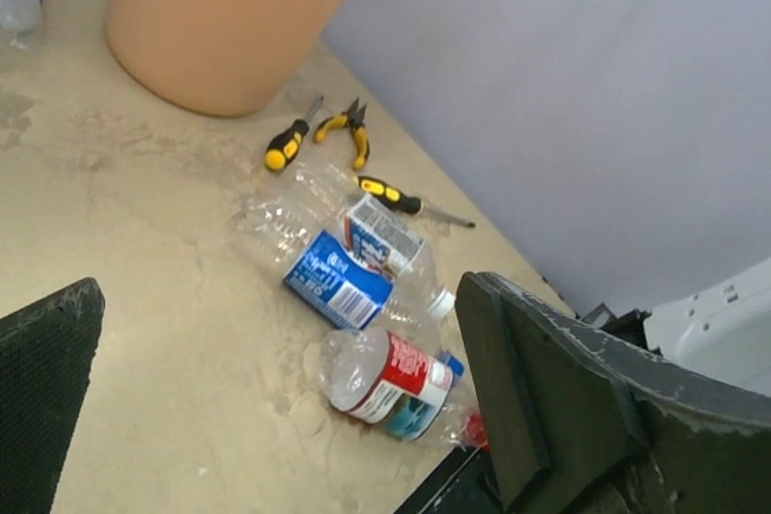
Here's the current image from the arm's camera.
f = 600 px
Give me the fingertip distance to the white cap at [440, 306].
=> Estimated at 41.4 cm.
